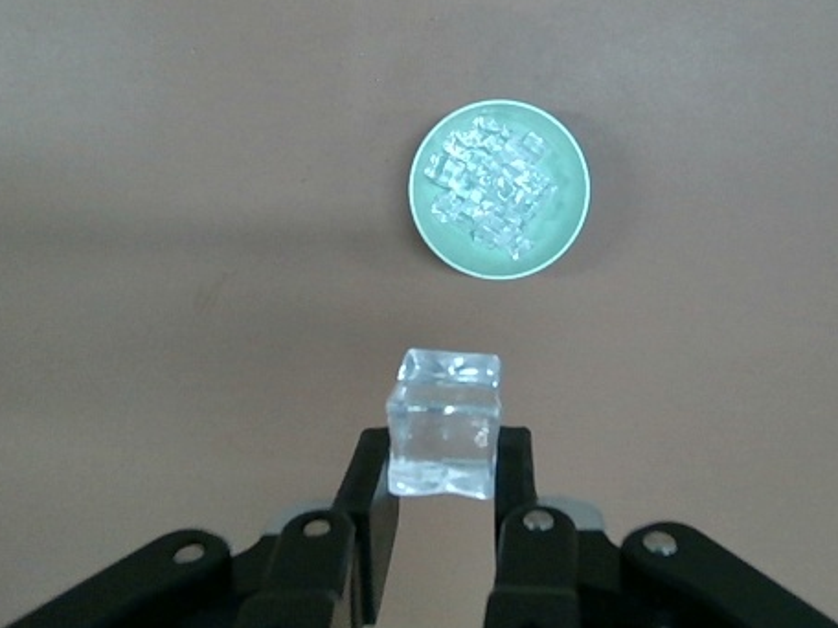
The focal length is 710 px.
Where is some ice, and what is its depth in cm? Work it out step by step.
Position in the image: (443, 408)
Edge pixels: (387, 421), (499, 426)
Apparent span = sqrt((499 - 387)^2 + (426 - 421)^2) = 112 px
Real span ≈ 2.4 cm
Depth = focal length * real span / apparent span = 710 * 2.4 / 112 = 15.2 cm
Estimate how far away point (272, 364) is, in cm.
60.1
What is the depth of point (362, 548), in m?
0.12
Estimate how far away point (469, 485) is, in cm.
14.3
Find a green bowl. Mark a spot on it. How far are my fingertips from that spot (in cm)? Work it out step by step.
Where the fingertips would meet: pixel (444, 467), depth ≈ 16.4 cm
Green bowl: pixel (557, 223), depth ≈ 55.4 cm
Ahead = object depth - fingertip depth = 55.4 - 16.4 = 39.0 cm
Right of the fingertips ≈ 6.2 cm
Down from the fingertips ≈ -4.8 cm
Total distance = sqrt(ahead^2 + right^2 + down^2) = sqrt(39.0^2 + 6.2^2 + (-4.8)^2) = 39.8 cm
